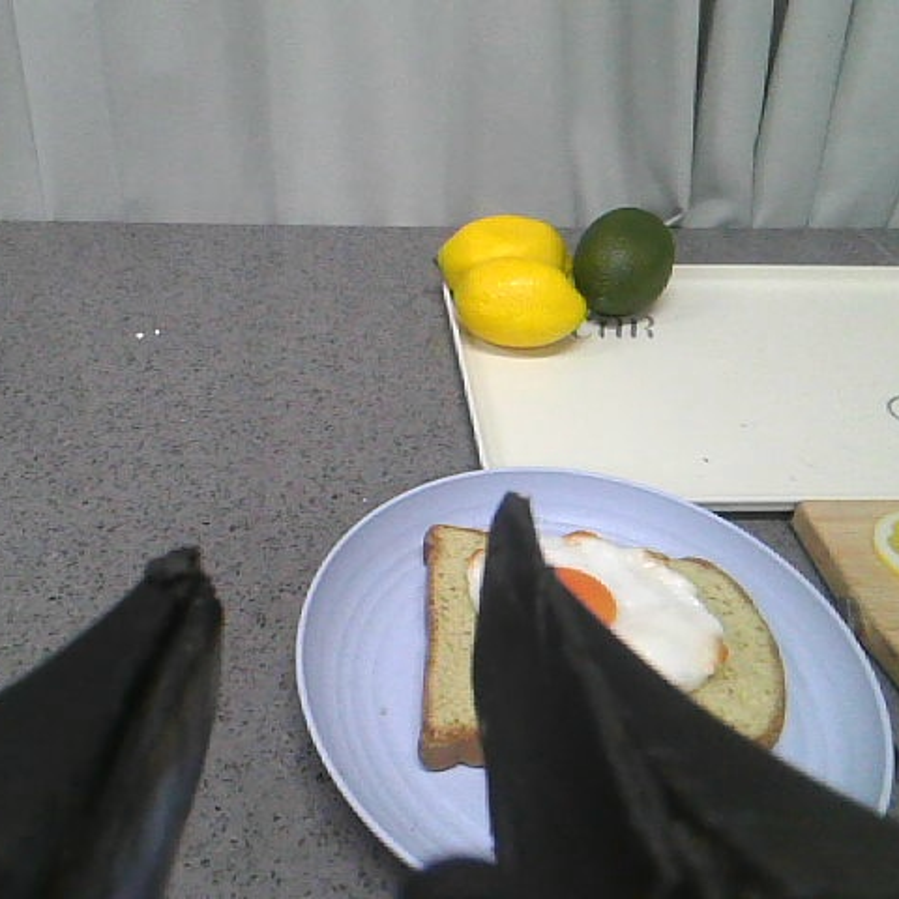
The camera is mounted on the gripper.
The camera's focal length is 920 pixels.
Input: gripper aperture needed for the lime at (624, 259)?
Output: 6.5 centimeters
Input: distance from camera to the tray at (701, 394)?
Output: 56.6 centimeters
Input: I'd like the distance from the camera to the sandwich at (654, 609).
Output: 37.6 centimeters
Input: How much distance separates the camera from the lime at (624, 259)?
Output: 60.6 centimeters
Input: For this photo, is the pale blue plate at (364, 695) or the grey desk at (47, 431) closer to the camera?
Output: The pale blue plate
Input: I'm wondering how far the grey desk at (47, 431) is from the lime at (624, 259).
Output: 37.7 centimeters
